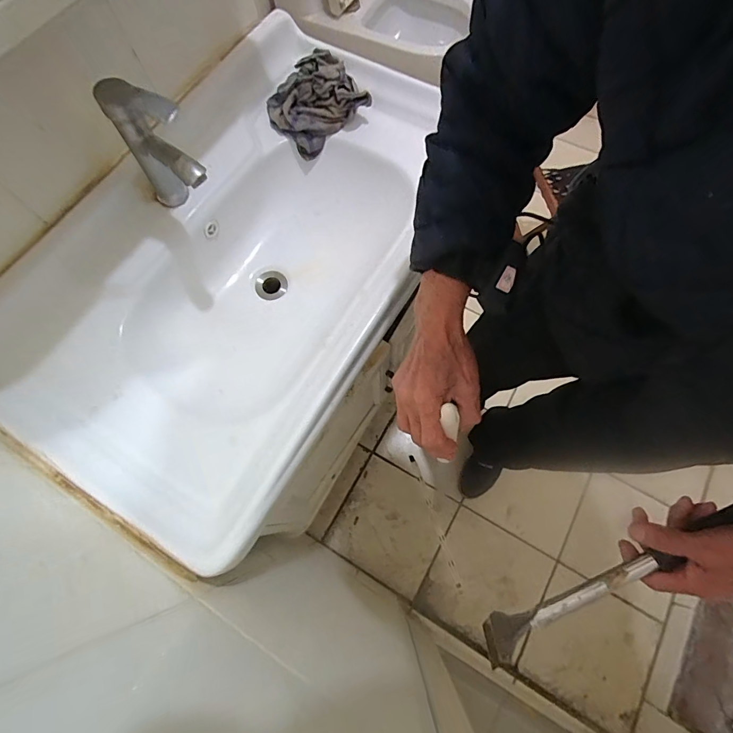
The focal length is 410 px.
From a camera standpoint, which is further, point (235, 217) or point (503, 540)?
point (503, 540)

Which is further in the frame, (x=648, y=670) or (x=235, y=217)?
(x=648, y=670)

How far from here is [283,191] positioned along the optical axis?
0.73 metres

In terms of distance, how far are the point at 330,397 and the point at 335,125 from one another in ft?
1.64

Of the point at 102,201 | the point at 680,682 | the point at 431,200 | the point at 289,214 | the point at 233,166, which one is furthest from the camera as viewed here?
the point at 680,682

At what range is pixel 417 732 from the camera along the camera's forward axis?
1.393ft

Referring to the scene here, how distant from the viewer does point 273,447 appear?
1.648ft

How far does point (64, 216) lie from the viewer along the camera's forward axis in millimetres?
559

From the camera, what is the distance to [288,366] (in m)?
0.70

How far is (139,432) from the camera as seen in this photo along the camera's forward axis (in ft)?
1.76

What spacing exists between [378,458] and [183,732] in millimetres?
1037

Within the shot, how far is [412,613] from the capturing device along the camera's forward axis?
1079 millimetres

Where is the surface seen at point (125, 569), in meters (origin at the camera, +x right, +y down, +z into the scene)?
(-0.226, 0.190, 0.380)

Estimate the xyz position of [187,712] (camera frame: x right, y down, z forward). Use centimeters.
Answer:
(-11.3, 21.8, 25.5)

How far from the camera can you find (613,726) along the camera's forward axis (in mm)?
1015

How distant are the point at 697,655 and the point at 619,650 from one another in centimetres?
16.8

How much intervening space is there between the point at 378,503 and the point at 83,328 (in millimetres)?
906

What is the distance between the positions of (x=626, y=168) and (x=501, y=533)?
114.5 cm

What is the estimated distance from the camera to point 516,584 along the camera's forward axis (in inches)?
44.32

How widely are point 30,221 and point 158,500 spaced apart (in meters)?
0.41

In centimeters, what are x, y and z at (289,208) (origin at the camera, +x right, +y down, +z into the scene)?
(-14.1, -29.0, 74.4)

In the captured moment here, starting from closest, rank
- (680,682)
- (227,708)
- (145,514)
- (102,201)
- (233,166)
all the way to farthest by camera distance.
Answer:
(227,708), (145,514), (102,201), (233,166), (680,682)

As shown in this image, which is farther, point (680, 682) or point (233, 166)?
point (680, 682)
